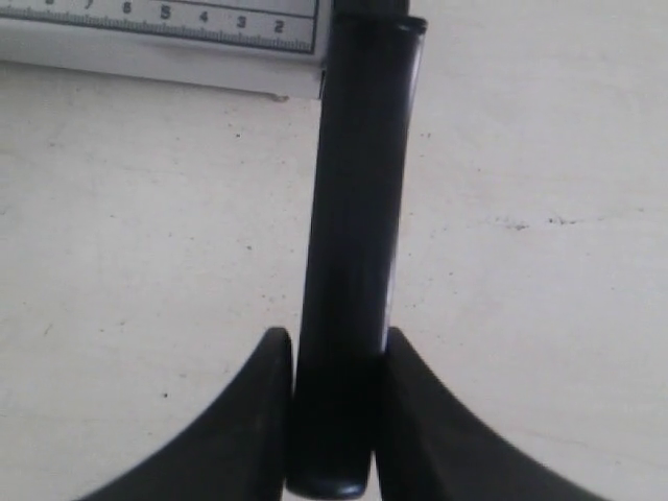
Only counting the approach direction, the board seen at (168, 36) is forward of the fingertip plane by 5.5 cm.
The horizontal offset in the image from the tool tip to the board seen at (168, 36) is 4.5 cm left.
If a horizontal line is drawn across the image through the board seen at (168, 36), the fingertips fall below it.
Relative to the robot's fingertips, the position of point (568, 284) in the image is higher.
